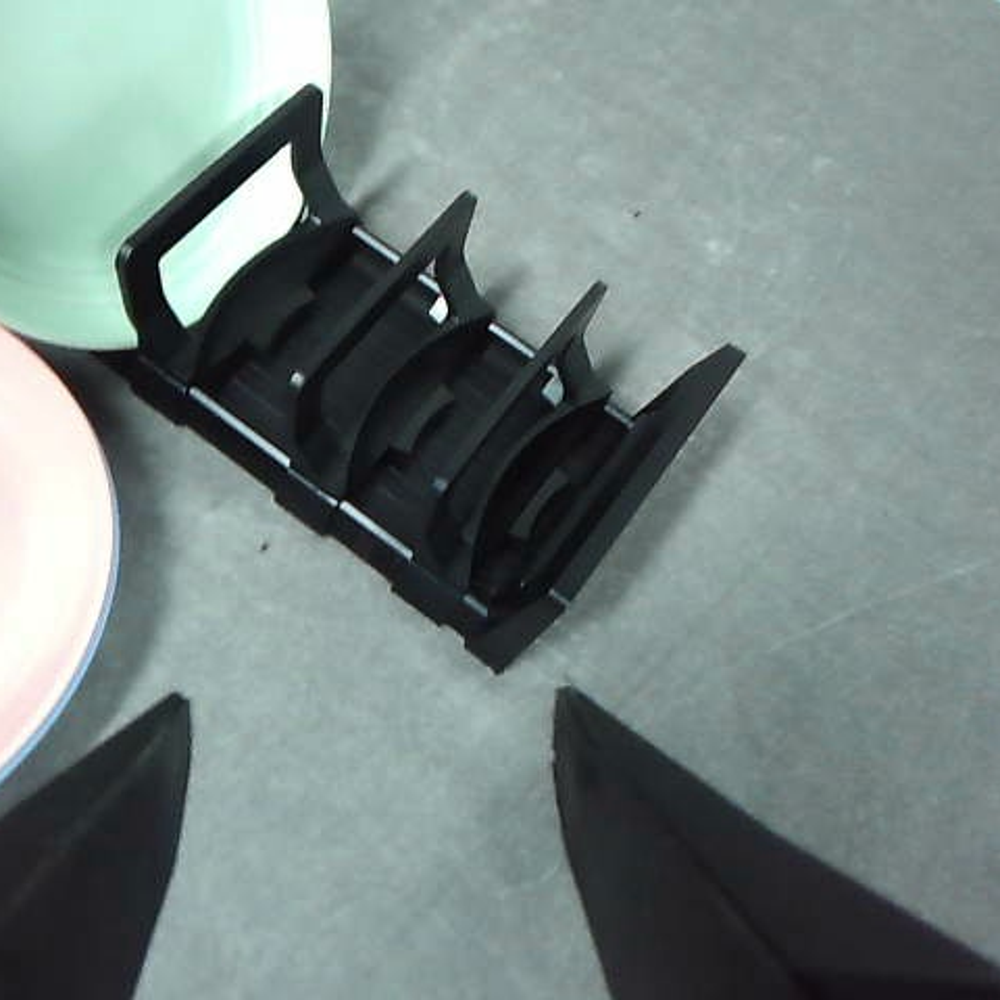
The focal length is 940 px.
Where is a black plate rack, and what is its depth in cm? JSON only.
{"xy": [501, 521], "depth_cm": 34.7}
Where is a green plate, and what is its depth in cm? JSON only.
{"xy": [13, 134], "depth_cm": 31.8}
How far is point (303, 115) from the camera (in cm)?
34.8
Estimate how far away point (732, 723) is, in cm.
34.6
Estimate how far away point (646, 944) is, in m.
0.091
